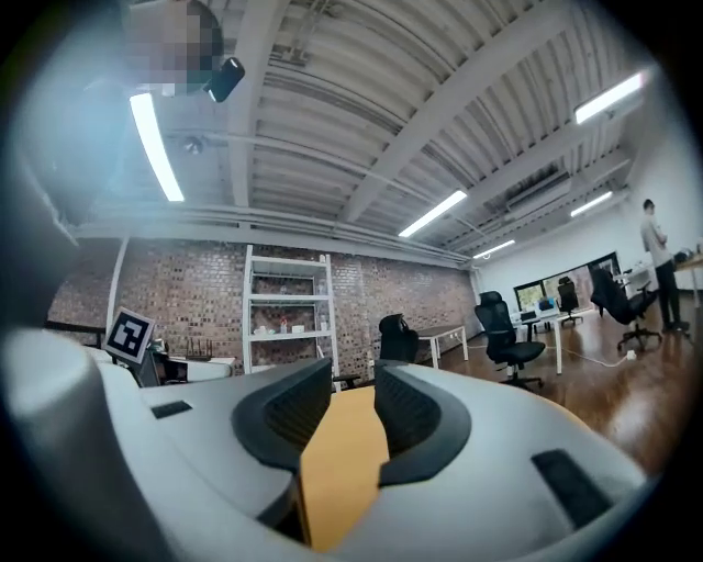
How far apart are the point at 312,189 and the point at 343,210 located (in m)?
0.664

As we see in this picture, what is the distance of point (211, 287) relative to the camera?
6.637ft

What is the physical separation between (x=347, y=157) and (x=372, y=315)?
251.9 cm

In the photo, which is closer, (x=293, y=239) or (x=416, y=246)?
(x=293, y=239)

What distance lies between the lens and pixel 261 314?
2.176m

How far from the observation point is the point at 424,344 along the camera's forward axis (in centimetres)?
334.8

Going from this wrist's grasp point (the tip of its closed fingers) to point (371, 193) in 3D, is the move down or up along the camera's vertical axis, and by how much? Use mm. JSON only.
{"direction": "up", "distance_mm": 1209}

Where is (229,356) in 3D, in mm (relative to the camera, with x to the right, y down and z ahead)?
(-1647, 1025, 1858)

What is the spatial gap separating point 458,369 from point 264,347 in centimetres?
312.9

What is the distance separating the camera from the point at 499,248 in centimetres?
358.5

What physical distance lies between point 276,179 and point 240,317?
199.0cm

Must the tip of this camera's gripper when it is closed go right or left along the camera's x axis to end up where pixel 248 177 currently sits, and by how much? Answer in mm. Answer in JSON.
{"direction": "left", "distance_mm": 1199}

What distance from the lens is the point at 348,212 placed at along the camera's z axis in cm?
260.7

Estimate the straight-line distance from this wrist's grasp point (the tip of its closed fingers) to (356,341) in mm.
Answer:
2782

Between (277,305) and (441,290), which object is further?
(441,290)

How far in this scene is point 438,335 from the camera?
248.2 centimetres

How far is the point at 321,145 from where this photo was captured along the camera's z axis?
1591 mm

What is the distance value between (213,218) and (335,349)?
99.16 inches

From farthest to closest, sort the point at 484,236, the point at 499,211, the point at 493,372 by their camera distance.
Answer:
the point at 484,236 → the point at 499,211 → the point at 493,372

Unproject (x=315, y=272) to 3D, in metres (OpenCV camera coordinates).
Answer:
(-0.518, -0.115, 2.438)

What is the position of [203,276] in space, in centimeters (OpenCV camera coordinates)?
(-217.4, -6.6, 200.7)

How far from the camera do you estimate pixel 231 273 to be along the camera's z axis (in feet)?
7.235

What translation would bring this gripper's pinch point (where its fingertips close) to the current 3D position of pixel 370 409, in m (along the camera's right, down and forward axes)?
(0.080, 0.424, 0.417)

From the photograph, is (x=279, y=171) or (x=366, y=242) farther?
(x=366, y=242)

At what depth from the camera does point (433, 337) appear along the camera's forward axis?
2.406 m

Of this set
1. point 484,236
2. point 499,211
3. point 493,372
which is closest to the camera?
point 493,372

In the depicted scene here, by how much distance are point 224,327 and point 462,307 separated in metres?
5.827
